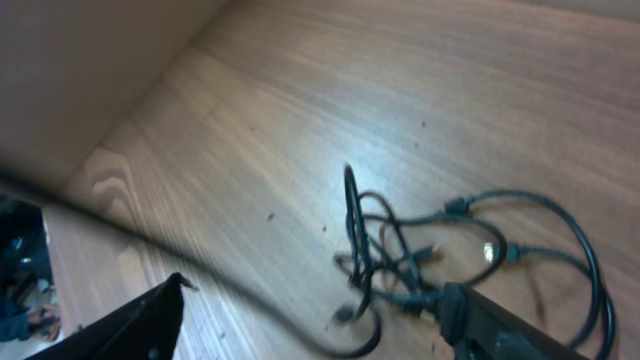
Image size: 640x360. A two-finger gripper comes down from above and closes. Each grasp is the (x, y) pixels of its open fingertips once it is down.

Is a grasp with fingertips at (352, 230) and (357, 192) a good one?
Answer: No

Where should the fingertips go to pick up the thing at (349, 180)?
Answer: [[332, 206], [376, 198]]

